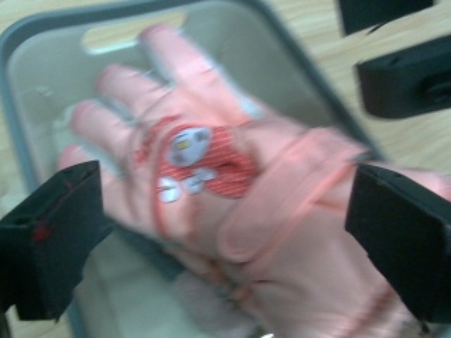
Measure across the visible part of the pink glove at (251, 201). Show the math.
Real span: about 9.5 cm
Edge pixels: (199, 273), (305, 127)
Span in pixels = sqrt((305 - 199)^2 + (273 - 127)^2) = 180 px
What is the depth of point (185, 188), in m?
0.149
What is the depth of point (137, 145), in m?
0.152
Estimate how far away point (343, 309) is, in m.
0.123
